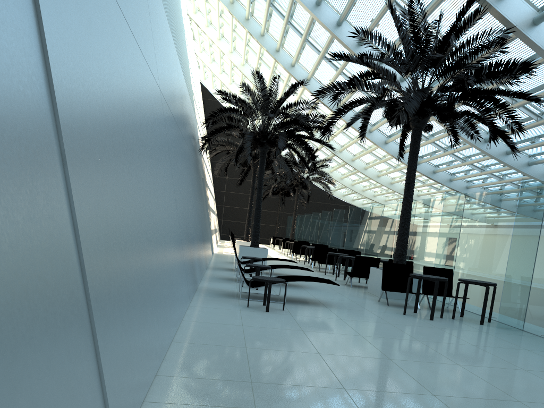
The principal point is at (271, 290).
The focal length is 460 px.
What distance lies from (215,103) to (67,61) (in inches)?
1570

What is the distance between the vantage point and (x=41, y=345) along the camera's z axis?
1781mm

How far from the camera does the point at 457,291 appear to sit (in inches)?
345

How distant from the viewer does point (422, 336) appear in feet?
22.4

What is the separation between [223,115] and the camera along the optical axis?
1582 cm

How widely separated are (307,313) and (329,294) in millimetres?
3023

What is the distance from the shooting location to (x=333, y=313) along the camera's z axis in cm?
804

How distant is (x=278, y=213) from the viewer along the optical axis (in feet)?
125

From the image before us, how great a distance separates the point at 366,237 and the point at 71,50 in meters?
14.7

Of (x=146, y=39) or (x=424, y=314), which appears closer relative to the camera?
(x=146, y=39)

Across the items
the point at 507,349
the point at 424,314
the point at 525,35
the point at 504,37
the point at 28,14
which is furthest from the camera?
the point at 525,35

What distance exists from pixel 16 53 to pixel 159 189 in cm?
360

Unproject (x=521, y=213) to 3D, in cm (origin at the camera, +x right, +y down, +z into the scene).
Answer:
(435, -133, 806)

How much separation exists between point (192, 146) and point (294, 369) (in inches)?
442

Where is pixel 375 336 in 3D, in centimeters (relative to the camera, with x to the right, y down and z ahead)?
(145, 64, 648)

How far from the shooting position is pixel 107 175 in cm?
305

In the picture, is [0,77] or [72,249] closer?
[0,77]

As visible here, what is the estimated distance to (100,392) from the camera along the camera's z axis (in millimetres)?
2421

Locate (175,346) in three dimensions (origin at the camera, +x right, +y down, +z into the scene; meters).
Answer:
(-1.01, 0.58, 4.84)

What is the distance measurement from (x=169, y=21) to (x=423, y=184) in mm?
18839

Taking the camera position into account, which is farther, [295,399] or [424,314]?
[424,314]

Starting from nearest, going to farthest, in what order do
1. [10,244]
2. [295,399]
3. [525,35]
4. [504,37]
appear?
[10,244] < [295,399] < [504,37] < [525,35]

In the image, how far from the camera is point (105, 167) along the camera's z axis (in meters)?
3.04
